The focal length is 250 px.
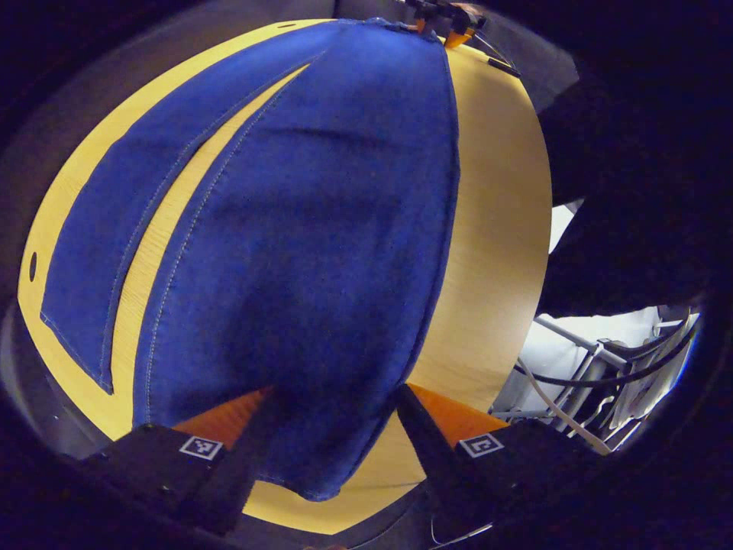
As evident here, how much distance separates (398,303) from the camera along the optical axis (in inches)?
5.66

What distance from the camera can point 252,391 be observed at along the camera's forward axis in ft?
0.411

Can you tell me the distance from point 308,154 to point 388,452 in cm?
25.3

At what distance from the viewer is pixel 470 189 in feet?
0.528

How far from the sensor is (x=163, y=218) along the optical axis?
14.7cm

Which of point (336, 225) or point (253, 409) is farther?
point (336, 225)

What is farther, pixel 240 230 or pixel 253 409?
pixel 240 230

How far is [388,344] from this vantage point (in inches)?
5.47

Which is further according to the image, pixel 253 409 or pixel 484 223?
pixel 484 223

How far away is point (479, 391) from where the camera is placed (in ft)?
0.463

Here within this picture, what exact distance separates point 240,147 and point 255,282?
0.129m

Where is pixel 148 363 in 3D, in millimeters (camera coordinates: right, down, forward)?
(-161, 76, 116)

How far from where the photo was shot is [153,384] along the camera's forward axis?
0.112m

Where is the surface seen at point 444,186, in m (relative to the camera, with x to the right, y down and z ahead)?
(0.058, -0.073, 0.160)

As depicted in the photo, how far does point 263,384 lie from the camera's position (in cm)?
12.7

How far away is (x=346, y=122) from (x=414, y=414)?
0.230 meters

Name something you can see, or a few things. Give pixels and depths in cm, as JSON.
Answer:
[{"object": "yellow wooden table", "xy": [500, 229], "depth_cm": 15.8}]

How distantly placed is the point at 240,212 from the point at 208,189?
44mm
